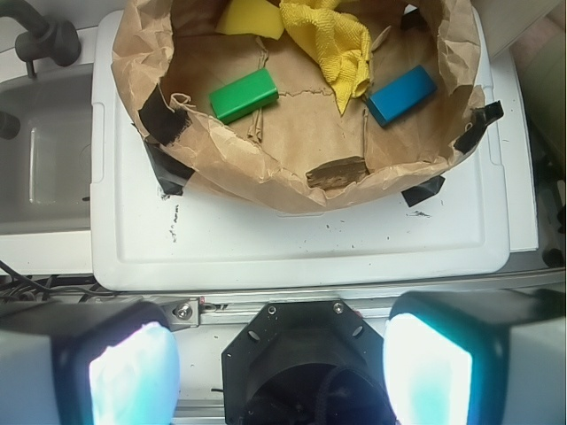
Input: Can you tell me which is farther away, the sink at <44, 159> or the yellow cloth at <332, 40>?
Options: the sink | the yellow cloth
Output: the sink
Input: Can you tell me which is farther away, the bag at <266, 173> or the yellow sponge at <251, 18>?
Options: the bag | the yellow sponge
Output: the yellow sponge
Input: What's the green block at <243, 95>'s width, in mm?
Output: 33 mm
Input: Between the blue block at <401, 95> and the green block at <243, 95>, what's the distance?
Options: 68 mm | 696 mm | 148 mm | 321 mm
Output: 148 mm
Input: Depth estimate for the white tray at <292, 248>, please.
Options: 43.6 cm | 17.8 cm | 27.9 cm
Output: 27.9 cm
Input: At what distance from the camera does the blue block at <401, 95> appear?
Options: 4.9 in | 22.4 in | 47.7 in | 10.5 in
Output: 10.5 in
